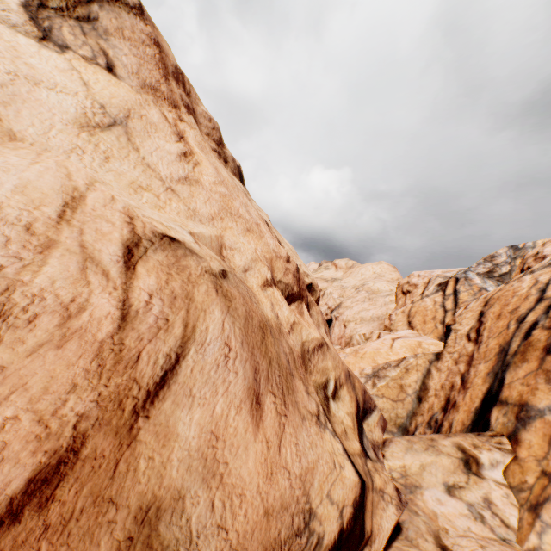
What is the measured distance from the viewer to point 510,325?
464 inches

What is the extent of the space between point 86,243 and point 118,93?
12.7 ft

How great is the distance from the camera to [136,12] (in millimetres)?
6680

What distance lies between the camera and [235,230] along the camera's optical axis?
5.73 meters

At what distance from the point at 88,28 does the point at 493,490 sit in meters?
14.3

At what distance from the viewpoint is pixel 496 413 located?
30.9ft

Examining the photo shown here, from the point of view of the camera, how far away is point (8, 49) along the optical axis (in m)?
3.93

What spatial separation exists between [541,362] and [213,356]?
10.8 metres

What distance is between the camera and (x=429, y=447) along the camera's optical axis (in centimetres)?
887

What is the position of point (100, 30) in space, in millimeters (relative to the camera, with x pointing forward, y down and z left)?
(5590, -4970, 3555)

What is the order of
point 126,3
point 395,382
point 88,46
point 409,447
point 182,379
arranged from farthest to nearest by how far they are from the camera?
point 395,382, point 409,447, point 126,3, point 88,46, point 182,379

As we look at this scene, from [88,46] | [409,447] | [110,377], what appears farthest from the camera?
[409,447]

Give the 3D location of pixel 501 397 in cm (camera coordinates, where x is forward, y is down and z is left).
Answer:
(962, 426, -790)

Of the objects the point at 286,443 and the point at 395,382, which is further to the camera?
the point at 395,382

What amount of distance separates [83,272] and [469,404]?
14.2 m

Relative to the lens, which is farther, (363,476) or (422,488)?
(422,488)

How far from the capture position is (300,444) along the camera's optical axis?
12.1 feet

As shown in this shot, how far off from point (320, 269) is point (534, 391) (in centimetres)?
6111

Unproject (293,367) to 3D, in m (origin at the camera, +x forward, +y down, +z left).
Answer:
(4.57, 1.52, -0.29)

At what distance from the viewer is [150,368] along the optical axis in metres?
2.69

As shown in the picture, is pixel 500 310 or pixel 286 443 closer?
pixel 286 443

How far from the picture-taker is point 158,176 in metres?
4.80

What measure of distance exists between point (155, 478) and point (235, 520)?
0.99m
